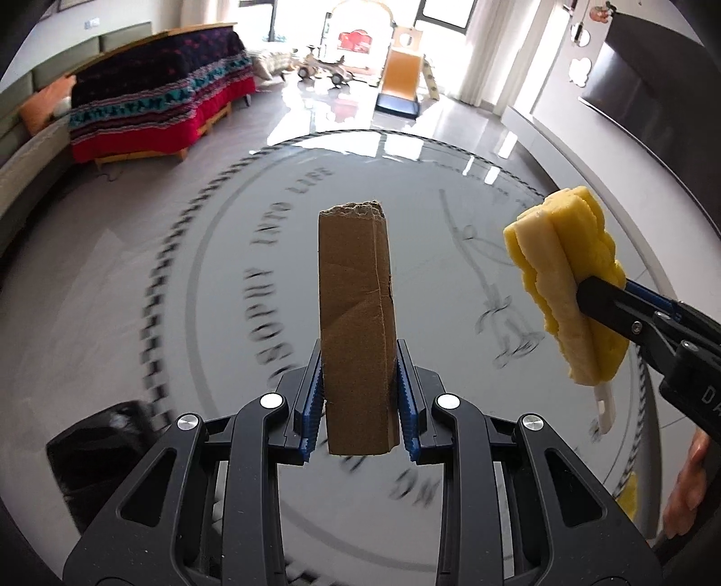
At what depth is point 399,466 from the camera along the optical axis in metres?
0.190

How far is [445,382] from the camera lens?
9.52 inches

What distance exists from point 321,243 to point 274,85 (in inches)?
108.86

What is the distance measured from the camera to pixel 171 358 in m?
0.199

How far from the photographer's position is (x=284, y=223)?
0.320 metres

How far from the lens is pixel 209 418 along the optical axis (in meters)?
0.181

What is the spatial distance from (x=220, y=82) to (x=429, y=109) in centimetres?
192.8

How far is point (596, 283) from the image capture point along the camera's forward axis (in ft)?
0.314

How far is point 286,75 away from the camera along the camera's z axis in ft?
7.133

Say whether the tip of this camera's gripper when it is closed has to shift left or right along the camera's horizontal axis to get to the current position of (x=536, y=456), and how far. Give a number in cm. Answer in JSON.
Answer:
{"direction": "right", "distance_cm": 4.5}

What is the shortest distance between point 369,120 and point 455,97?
1.991 meters

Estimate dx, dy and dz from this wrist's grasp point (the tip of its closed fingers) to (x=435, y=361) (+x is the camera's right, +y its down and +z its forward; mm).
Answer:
(70, 34, 123)

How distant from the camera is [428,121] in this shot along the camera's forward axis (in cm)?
198.9

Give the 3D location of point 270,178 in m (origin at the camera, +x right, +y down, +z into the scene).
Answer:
(-0.133, -0.159, 0.367)

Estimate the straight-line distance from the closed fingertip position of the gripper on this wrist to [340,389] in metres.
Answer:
0.035

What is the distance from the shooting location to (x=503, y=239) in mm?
393

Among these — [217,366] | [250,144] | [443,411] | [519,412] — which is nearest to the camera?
[443,411]

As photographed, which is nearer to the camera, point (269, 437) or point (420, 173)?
point (269, 437)

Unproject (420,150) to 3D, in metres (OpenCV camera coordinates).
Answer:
(0.120, -0.287, 0.521)

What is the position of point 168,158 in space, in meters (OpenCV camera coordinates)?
(-0.996, -0.670, 1.062)

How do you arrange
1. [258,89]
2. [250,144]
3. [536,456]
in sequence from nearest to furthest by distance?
[536,456] → [250,144] → [258,89]

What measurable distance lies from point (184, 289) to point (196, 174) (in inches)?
42.77

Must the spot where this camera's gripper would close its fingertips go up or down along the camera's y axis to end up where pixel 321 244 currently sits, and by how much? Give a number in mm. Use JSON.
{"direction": "up", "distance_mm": 52}

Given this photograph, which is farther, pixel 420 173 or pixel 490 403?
pixel 420 173

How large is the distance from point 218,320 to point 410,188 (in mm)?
336

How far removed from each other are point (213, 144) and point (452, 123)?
2005mm

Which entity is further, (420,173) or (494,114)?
(494,114)
